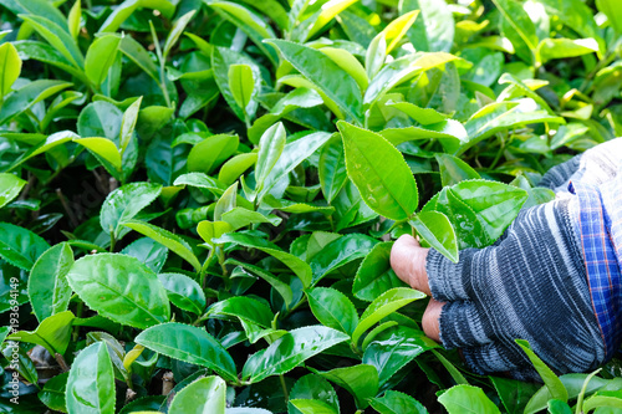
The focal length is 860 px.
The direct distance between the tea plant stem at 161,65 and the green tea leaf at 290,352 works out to 240 millimetres.
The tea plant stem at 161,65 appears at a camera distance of 565 millimetres.
